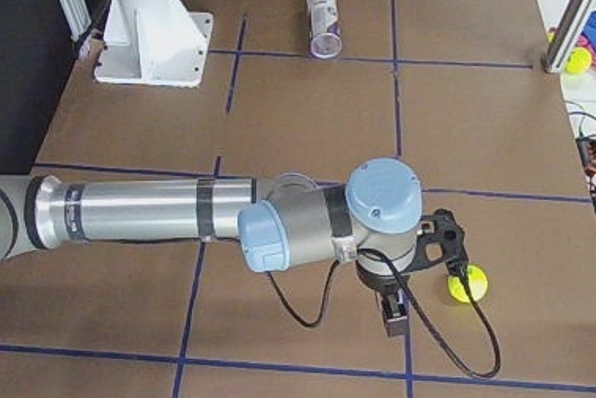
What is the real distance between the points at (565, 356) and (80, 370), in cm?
85.1
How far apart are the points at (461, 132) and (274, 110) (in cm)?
43.4
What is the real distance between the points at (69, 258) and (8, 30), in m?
0.542
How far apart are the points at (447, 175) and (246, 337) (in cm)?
55.7
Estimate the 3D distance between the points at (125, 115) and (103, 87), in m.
0.110
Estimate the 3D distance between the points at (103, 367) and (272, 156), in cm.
55.4
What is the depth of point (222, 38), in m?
1.507
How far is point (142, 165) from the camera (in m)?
1.268
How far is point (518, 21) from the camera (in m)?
1.559
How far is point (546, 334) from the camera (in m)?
1.049
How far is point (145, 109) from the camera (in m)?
1.364
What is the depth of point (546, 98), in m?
1.394
